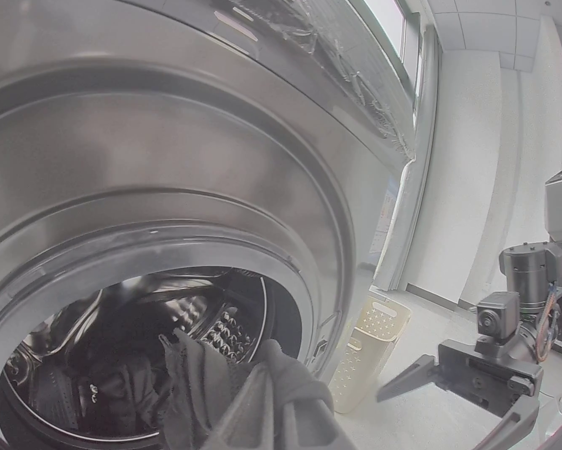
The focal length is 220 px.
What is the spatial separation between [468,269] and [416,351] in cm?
129.7

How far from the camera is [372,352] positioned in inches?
20.77

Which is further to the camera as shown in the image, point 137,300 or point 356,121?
point 137,300

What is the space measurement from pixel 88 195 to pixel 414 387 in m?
0.286

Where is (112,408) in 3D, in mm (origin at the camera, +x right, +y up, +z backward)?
(-237, -251, -190)

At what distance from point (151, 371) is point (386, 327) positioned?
0.887 meters

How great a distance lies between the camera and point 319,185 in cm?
17.0

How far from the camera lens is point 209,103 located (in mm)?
97

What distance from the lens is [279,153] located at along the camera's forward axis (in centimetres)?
13.7

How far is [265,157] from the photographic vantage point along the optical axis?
0.433 feet

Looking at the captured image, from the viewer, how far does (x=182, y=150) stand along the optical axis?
9.8 centimetres

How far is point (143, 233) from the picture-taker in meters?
0.089

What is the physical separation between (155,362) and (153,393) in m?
0.048

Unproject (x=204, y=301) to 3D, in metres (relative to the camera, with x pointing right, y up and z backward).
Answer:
(-0.182, -0.181, -0.483)

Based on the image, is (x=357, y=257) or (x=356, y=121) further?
(x=357, y=257)

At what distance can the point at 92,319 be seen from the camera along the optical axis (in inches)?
11.28

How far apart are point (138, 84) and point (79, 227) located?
0.064 m

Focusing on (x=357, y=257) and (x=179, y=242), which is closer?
(x=179, y=242)

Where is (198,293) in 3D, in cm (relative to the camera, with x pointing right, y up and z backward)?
(-18.8, -15.4, -46.1)

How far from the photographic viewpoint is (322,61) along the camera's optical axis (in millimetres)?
125

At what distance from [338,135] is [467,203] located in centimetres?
237.3

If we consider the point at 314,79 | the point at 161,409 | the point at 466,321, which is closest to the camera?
the point at 314,79

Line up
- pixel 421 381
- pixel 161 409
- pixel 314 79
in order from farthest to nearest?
pixel 161 409 > pixel 421 381 > pixel 314 79
